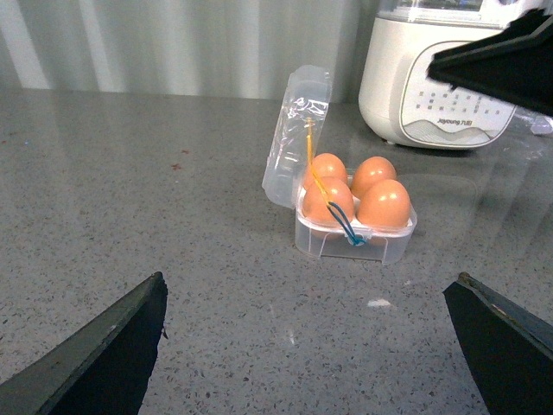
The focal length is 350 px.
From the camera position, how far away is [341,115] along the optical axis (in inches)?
26.09

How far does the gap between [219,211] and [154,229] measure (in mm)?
65

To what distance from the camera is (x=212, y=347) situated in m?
0.208

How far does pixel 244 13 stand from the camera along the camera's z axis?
0.628 metres

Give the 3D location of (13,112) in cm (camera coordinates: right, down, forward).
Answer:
(-44.8, -17.0, 58.3)

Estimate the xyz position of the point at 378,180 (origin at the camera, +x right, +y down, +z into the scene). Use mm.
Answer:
(88, -28, 297)

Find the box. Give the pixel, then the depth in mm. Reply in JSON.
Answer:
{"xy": [353, 247], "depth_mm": 276}

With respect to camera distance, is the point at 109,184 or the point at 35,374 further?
the point at 109,184

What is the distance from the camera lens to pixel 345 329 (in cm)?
22.5

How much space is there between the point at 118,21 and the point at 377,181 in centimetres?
61.0

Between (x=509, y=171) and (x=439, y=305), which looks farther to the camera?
(x=509, y=171)

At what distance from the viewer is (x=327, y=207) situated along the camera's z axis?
10.33 inches

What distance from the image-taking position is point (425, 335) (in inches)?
8.81

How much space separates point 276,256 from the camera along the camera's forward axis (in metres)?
0.286

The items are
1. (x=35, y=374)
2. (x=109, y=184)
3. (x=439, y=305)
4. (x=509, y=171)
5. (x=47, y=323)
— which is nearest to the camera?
(x=35, y=374)

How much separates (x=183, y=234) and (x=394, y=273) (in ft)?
0.594

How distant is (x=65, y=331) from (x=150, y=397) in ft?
0.250

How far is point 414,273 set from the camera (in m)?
0.276
